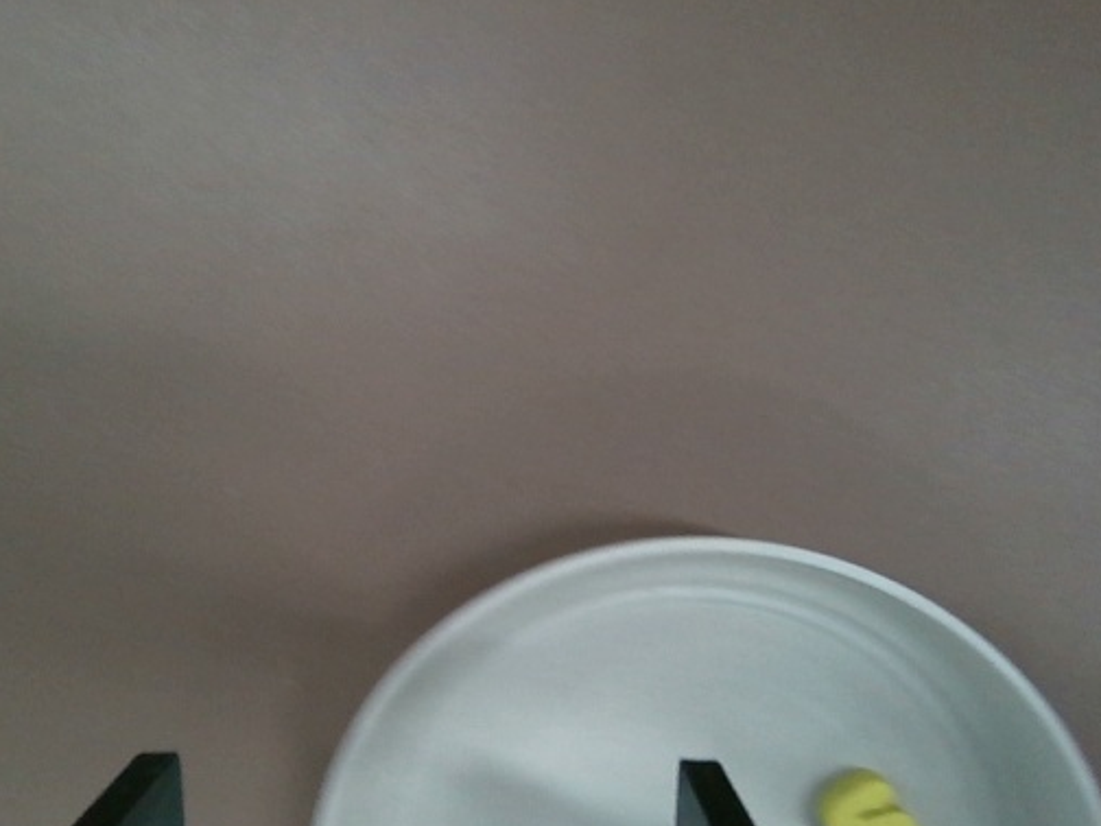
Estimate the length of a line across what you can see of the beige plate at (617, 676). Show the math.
True size ~ 18.1 cm
Edge pixels: (333, 764), (1086, 764)
Size in pixels = 1086 - 333 = 753 px
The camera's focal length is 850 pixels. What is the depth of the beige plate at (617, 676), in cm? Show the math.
Distance = focal length * true size / size in pixels = 850 * 18.1 / 753 = 20.4 cm
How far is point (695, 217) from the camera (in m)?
0.22
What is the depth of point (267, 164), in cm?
22.8
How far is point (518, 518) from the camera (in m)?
0.23
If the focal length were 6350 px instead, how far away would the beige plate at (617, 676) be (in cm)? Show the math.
Distance = focal length * true size / size in pixels = 6350 * 18.1 / 753 = 152.6 cm
